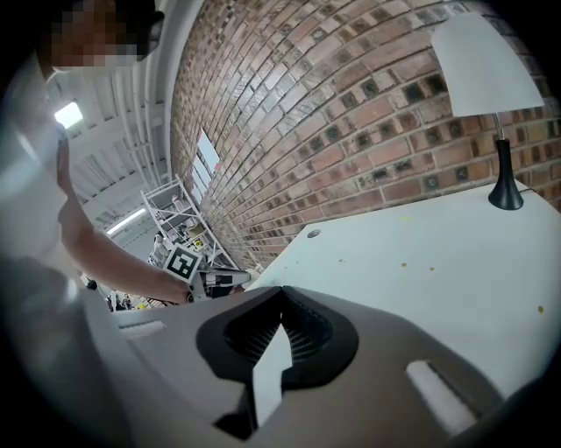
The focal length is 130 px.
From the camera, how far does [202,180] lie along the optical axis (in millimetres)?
1206

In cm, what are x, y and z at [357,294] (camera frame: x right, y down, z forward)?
(13.3, 12.6, 19.7)

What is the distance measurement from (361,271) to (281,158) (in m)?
0.502

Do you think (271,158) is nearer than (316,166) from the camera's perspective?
No

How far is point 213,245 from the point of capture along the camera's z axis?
2222mm

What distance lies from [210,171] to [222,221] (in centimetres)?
60.6

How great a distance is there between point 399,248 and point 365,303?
13.9 cm

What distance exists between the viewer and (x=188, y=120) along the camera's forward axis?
0.821 metres

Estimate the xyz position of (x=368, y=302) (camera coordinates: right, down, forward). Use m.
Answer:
(0.140, 0.129, 0.172)

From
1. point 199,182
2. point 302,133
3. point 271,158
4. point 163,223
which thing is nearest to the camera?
point 302,133

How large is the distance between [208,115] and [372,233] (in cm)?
107.1

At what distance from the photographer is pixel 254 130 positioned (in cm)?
52.8

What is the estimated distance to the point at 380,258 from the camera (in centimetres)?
23.1

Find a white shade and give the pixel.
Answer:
(491,78)

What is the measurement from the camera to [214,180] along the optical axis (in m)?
1.028

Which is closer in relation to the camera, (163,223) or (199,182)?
(199,182)

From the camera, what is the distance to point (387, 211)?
1.169ft

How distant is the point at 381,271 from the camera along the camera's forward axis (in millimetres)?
205
